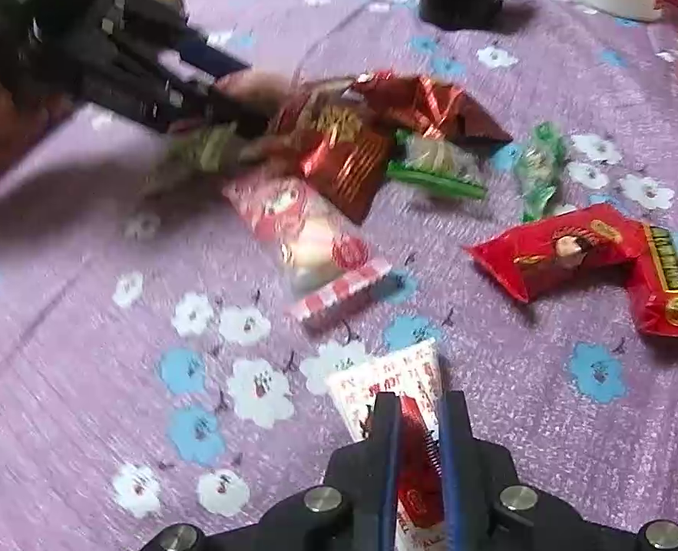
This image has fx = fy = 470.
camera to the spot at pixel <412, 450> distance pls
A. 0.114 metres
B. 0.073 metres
A
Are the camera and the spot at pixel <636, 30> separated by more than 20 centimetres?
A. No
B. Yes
B
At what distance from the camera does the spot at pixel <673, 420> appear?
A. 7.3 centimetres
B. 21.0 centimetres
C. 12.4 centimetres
C
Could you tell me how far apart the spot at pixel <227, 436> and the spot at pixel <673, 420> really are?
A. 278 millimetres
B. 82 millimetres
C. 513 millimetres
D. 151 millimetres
D
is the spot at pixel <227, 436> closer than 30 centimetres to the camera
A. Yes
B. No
A
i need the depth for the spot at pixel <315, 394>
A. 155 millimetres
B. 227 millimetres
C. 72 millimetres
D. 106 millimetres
A
